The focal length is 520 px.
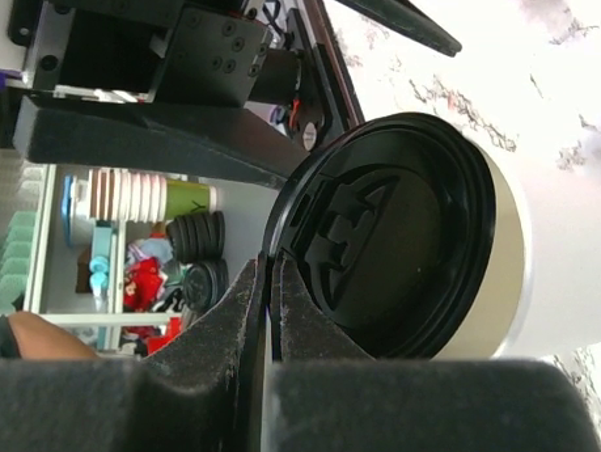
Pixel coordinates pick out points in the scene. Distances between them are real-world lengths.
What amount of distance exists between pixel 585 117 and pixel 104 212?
31.57 inches

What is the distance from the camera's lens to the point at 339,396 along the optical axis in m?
0.033

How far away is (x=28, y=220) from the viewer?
2254mm

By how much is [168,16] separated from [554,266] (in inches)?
5.93

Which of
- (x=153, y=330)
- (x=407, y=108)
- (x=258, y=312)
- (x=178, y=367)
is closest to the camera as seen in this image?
(x=178, y=367)

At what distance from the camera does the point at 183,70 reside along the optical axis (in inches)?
7.81

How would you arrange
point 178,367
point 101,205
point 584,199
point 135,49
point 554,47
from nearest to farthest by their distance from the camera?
point 178,367 < point 584,199 < point 135,49 < point 554,47 < point 101,205

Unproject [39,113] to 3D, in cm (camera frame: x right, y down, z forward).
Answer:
(-8.2, -3.5, 15.7)

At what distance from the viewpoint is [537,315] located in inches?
5.92

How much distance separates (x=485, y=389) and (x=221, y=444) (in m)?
0.036

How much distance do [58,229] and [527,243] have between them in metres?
2.537

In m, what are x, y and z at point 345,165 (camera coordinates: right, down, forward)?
(0.014, -0.019, 0.159)

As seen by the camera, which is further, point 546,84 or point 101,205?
point 101,205

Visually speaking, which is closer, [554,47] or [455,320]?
[455,320]

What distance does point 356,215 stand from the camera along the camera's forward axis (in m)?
0.166

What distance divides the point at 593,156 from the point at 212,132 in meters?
0.179

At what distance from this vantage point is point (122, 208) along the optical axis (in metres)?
0.900

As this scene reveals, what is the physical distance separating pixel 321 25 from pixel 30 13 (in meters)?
0.433

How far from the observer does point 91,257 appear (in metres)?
2.381

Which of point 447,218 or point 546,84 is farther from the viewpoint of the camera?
point 546,84

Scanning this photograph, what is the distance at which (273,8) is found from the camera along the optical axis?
667mm

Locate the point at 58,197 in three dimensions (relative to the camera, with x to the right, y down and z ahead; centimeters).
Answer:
(-114.5, -13.6, 240.3)

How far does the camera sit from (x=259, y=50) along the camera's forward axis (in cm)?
21.9
